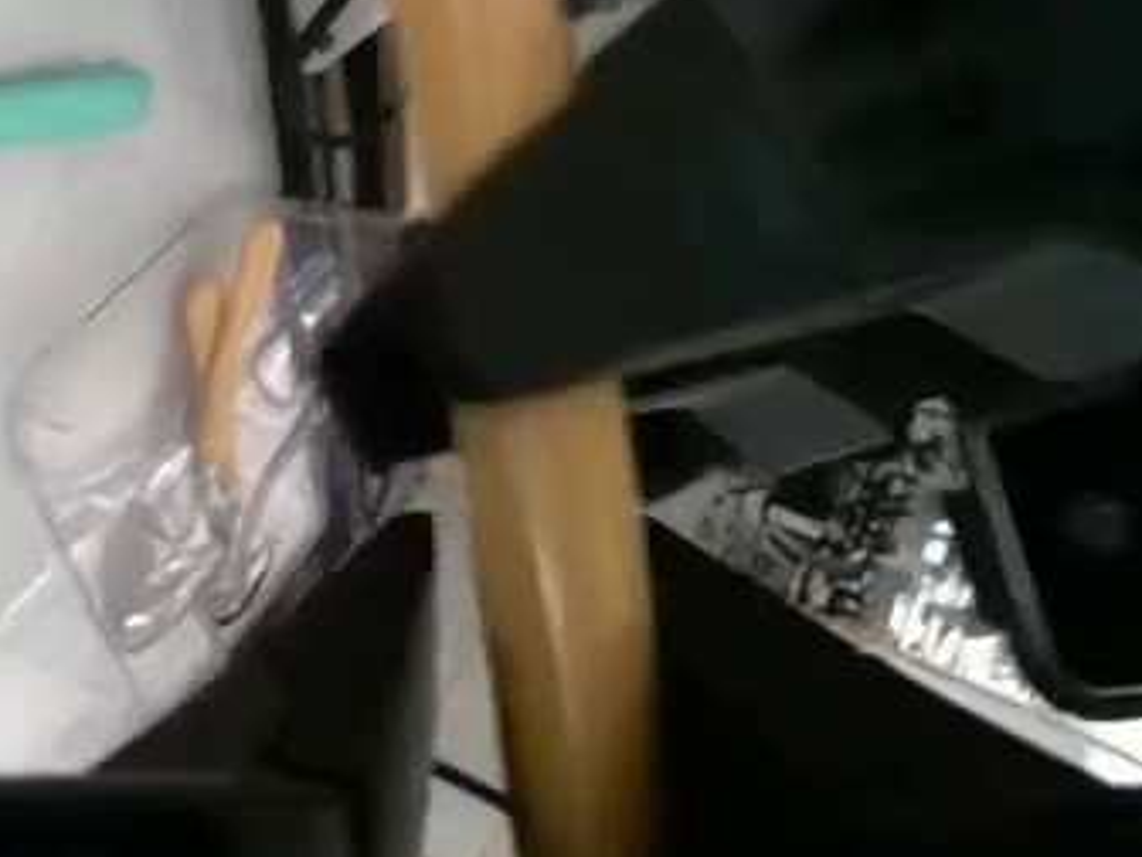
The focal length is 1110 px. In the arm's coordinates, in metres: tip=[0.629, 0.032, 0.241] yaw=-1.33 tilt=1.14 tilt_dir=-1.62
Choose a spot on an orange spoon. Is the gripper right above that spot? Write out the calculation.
Orange spoon: at (504, 437)
Where the gripper would land: left of the image
Error right in the image ≈ -0.006 m (as if seen from straight overhead; perspective puts the point's pixel right of the landing spot)
Error up in the image ≈ 0.020 m
Image right, in the arm's axes = (cos(yaw), sin(yaw)) = (cos(-1.33), sin(-1.33)) = (0.238, -0.971)
Image up, in the arm's axes = (-sin(yaw), cos(yaw)) = (0.971, 0.238)
Move = error right × image right + error up × image up = -0.006 × (0.238, -0.971) + 0.020 × (0.971, 0.238) = (0.018, 0.011) m
Target = tip + move = (0.629, 0.032) + (0.018, 0.011) = (0.647, 0.043) m
Length of the move = √(0.018² + 0.011²) = 0.021 m
Lined up (within 0.02 m)? 0.021 ≥ 0.02, so no
